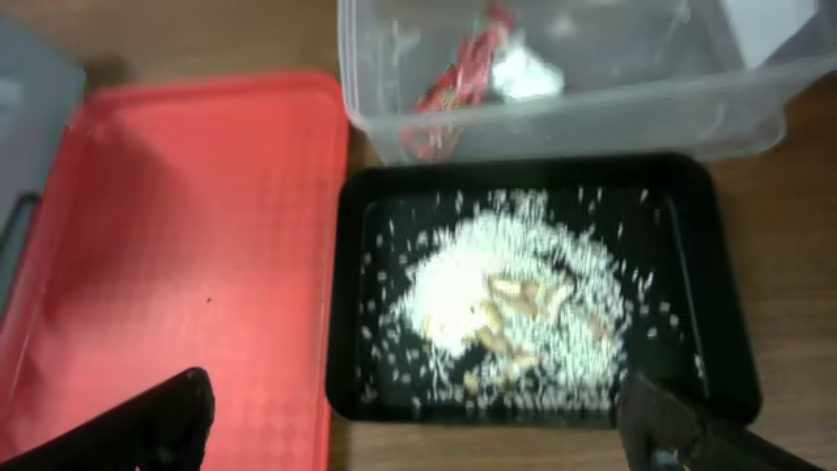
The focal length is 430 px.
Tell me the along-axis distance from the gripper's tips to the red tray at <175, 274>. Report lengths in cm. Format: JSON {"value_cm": 24.6}
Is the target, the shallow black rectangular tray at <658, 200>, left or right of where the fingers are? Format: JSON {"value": "right"}
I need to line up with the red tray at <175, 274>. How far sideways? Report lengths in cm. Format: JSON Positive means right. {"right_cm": -20.9}
